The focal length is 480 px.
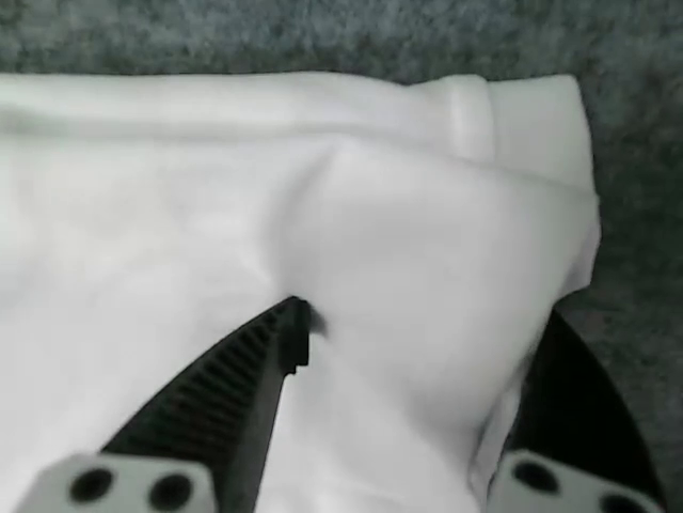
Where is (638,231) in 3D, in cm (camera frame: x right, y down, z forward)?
(7.0, -0.4, 11.3)

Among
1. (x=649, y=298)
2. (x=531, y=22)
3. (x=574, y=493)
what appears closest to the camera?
(x=574, y=493)

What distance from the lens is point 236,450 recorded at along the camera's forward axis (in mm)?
83

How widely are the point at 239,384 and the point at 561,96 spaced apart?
89mm

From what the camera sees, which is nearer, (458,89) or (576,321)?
(458,89)

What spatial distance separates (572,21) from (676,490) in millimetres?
144

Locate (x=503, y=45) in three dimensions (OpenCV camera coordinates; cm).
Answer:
(3.4, -4.1, 9.8)

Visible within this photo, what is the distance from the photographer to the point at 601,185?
4.28 inches

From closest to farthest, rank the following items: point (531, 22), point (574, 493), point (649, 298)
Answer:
point (574, 493), point (531, 22), point (649, 298)

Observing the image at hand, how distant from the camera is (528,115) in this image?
10.2 cm

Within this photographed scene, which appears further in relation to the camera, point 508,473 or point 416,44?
point 416,44

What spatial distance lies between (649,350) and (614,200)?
0.045 meters

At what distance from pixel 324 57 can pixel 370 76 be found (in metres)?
0.010

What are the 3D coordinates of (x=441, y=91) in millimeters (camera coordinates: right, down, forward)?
(22, -33, 102)

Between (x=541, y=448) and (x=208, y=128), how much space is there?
9.1 centimetres

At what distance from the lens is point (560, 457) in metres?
0.077

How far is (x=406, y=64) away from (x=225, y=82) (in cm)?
3.9

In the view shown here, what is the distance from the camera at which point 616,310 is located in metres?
0.122

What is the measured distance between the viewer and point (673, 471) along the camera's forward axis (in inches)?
5.74

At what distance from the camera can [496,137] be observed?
0.103m

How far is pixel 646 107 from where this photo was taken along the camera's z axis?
10.1cm

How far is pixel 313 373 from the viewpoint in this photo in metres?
0.133

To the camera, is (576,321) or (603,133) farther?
(576,321)
